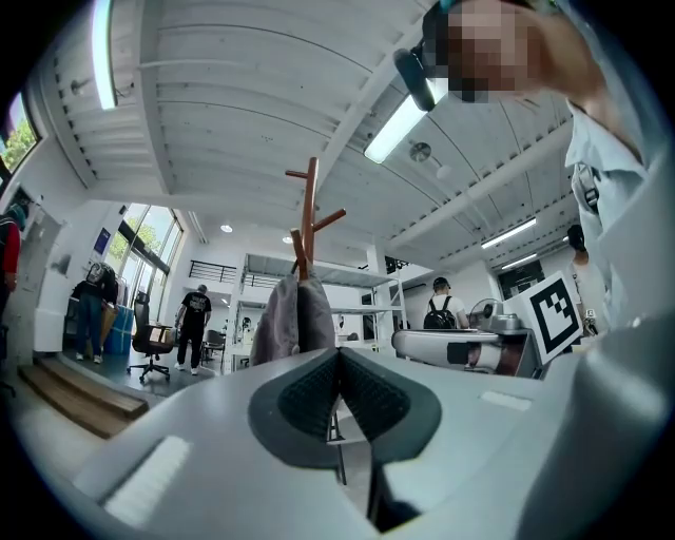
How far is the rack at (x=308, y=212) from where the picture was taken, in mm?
about 382 mm
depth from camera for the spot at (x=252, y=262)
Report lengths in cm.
about 152.1 cm
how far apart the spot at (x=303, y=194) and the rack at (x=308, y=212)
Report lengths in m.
about 1.910 m
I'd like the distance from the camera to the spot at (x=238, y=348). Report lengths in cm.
about 108.5 cm
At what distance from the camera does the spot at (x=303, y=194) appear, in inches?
about 80.0 in
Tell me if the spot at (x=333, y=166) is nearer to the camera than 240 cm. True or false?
true
